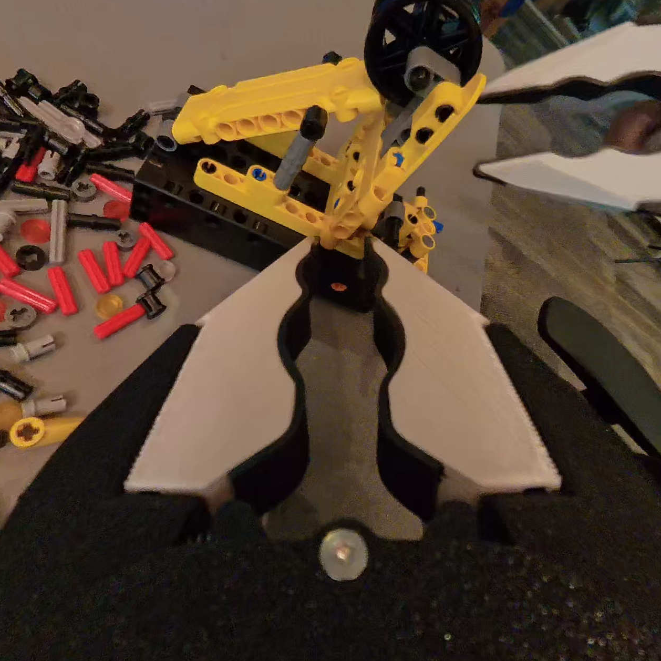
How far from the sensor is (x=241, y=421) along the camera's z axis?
0.076 m

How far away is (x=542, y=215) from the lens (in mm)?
1986

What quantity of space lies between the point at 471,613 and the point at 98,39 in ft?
0.762

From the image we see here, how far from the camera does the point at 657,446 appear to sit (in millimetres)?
480

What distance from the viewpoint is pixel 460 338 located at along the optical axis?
0.091 metres

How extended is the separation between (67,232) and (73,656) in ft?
0.443

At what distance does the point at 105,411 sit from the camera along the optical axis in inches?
3.09

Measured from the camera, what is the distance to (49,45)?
0.162 m

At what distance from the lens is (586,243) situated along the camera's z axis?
2154 mm

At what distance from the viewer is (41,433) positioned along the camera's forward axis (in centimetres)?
12.1

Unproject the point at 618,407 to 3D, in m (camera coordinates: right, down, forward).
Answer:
(0.321, 0.080, 0.468)

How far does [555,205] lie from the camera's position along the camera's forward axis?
83.06 inches

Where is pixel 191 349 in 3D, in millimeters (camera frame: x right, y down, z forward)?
(-28, 3, 90)

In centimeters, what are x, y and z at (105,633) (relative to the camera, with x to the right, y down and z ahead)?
(-2.4, 3.2, 5.0)
